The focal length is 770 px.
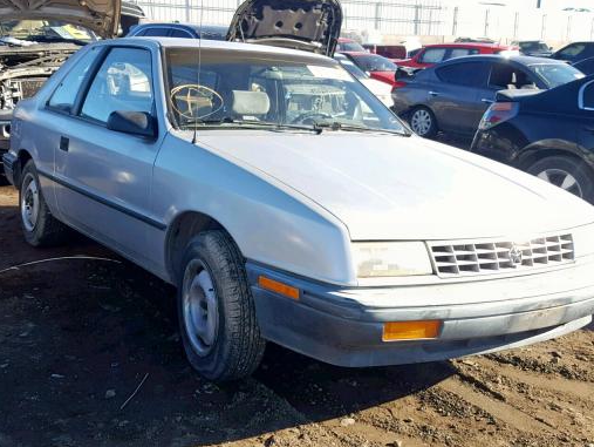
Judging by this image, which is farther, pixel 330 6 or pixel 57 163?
pixel 330 6

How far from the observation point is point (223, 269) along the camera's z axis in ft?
11.0

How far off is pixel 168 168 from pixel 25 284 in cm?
168

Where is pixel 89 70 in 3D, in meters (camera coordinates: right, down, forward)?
(-1.35, -0.99, 4.95)

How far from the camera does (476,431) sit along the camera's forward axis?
3.26 m

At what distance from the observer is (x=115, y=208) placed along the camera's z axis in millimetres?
4308

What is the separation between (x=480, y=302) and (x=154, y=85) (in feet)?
7.22

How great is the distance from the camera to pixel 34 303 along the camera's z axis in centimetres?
457

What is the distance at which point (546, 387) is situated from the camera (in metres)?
3.69

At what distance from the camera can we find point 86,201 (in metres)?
4.65

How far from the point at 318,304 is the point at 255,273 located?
353 mm

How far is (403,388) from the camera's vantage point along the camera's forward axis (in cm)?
364

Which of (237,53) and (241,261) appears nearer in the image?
(241,261)

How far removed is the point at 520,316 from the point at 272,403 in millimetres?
1143

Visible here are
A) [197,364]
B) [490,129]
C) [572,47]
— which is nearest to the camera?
[197,364]

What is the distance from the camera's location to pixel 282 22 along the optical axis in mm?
7685

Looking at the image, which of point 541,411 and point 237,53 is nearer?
point 541,411

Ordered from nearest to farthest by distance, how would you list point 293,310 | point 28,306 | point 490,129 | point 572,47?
point 293,310, point 28,306, point 490,129, point 572,47

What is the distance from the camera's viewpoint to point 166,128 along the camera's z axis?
13.0ft

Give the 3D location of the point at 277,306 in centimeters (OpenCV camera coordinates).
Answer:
(-8, 34, 311)

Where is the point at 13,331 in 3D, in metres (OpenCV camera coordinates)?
(-1.53, 0.58, 4.15)

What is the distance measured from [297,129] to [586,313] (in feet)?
5.88

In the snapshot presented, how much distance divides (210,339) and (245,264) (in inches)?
19.4
